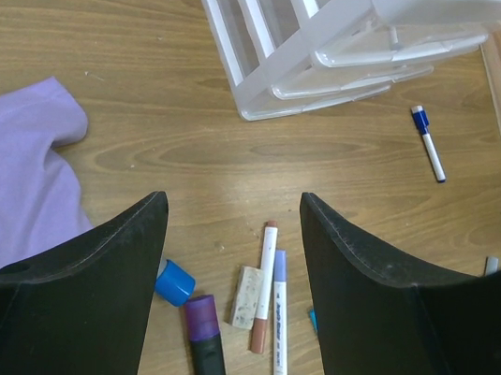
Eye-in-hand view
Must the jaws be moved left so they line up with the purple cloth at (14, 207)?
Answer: yes
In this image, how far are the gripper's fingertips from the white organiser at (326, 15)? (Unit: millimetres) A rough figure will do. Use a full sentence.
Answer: Distance from the claw tips to the white organiser is estimated at 163 millimetres.
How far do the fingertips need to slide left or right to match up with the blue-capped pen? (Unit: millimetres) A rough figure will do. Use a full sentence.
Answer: Laterally, the blue-capped pen lies away from the gripper tips by 244 millimetres to the right.
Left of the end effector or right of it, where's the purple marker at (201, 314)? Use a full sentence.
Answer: Relative to the gripper, the purple marker at (201, 314) is on the left.
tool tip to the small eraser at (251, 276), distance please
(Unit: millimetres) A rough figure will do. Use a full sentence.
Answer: The gap from the gripper tips to the small eraser at (251, 276) is around 218 millimetres.
